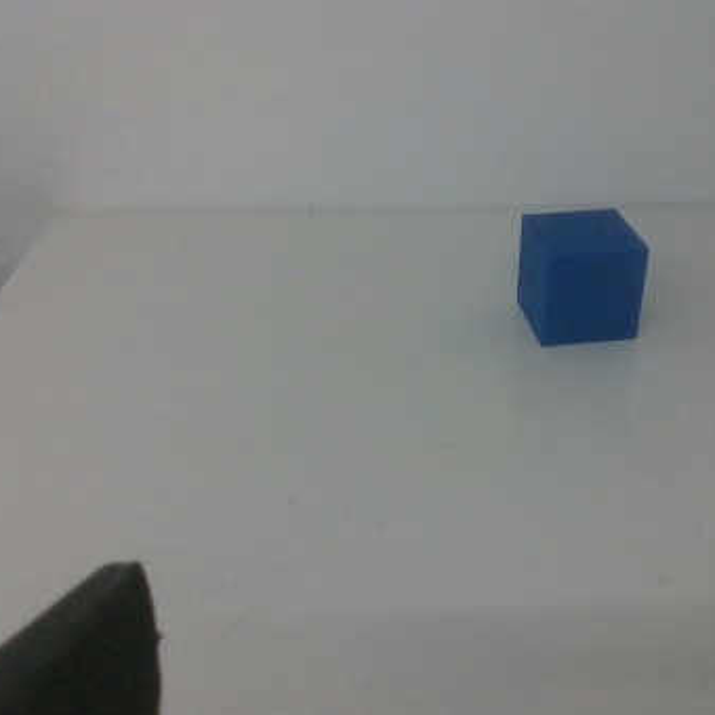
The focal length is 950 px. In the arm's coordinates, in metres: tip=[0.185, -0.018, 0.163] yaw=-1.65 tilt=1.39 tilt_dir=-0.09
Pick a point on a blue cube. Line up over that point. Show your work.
Blue cube: pixel (583, 274)
Going straight down, the gripper lands: below the image
Gap right in the image ≈ 0.078 m
Gap up in the image ≈ 0.335 m
Image right, in the arm's axes = (cos(yaw), sin(yaw)) = (cos(-1.65), sin(-1.65)) = (-0.079, -0.997)
Image up, in the arm's axes = (-sin(yaw), cos(yaw)) = (0.997, -0.079)
Move = gap right × image right + gap up × image up = 0.078 × (-0.079, -0.997) + 0.335 × (0.997, -0.079) = (0.328, -0.104) m
Goal = tip + move = (0.185, -0.018) + (0.328, -0.104) = (0.513, -0.122) m
Distance to move = √(0.328² + (-0.104)²) = 0.344 m
Lined up before the move (within 0.02 m)? 0.344 ≥ 0.02, so no
